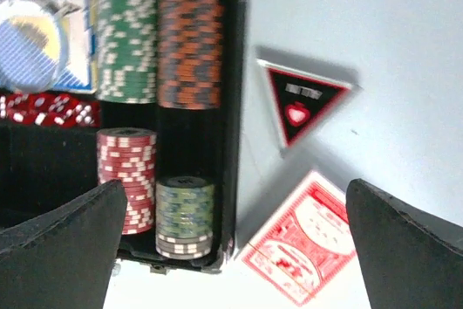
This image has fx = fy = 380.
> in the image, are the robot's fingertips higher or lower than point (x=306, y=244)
In the image, the robot's fingertips appear higher than point (x=306, y=244).
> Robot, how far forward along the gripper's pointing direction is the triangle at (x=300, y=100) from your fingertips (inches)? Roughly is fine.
Approx. 4 inches.
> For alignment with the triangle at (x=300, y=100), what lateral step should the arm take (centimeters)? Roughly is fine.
Probably 4 centimeters to the right.
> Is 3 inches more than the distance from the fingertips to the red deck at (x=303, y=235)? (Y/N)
N
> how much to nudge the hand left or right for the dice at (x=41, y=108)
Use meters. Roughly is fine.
Roughly 0.14 meters to the left for the dice at (x=41, y=108).
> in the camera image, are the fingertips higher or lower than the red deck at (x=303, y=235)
The fingertips are higher in the camera image.
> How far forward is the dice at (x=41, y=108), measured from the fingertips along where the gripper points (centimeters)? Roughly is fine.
11 centimeters or so.
